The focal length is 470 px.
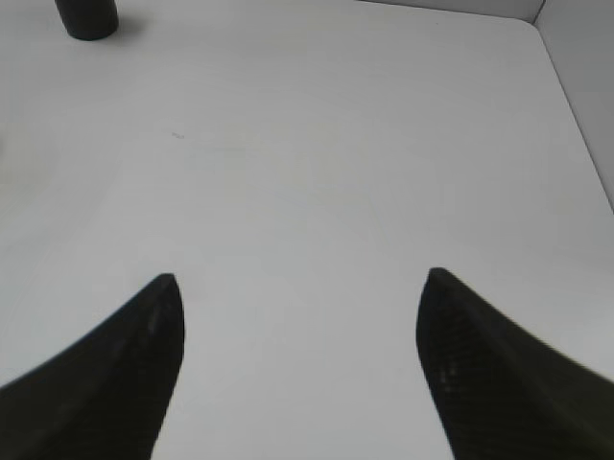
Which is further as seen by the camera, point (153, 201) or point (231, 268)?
point (153, 201)

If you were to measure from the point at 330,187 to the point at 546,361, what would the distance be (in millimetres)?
335

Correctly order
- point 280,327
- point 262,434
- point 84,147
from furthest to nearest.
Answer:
1. point 84,147
2. point 280,327
3. point 262,434

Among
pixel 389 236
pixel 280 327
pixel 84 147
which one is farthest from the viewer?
pixel 84 147

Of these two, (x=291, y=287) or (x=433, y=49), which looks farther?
(x=433, y=49)

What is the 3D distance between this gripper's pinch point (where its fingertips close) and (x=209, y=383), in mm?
213

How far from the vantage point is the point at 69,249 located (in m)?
0.356

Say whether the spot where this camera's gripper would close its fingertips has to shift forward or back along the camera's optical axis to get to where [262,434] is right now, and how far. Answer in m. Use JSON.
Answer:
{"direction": "forward", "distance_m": 0.170}

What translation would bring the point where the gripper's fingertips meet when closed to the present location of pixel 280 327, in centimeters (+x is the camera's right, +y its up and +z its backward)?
(-1.9, -5.6, -21.1)

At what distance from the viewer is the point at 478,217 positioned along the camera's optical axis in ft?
1.322

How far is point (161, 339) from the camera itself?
0.101 metres

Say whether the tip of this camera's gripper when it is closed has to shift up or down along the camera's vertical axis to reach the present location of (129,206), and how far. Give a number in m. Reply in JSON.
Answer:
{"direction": "up", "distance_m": 0.030}

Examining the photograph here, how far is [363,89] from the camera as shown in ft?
1.614

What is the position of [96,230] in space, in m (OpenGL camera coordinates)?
(-0.165, -0.014, -0.368)

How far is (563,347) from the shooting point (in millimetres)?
339

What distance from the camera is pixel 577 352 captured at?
0.338m

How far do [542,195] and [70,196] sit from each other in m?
0.404

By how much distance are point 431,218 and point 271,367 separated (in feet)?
0.599

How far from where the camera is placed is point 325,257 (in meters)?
0.368

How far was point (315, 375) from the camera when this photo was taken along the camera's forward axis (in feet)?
1.031

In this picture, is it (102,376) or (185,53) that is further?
(185,53)

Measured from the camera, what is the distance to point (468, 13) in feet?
1.942

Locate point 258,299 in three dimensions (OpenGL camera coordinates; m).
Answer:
(-0.037, -0.063, -0.343)

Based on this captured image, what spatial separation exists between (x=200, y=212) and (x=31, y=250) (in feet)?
0.411

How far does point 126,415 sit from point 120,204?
1.070ft

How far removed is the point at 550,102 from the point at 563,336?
26.9 centimetres

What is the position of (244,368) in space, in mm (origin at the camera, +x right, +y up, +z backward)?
(-43, -104, -313)
